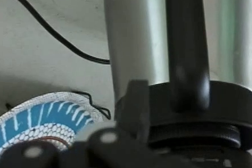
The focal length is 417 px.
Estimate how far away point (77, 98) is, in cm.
75.7
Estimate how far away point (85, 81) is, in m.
0.723
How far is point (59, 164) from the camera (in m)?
0.109
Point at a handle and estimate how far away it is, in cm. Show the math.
Location: (186, 30)
Opposite edges: (167, 32), (205, 30)
Apparent span = √((205 − 167)² + (32 − 30)²) = 38 px
Real span ≈ 2.7 cm
Depth = focal length × real span ÷ apparent span = 417 × 2.7 ÷ 38 = 29.6 cm
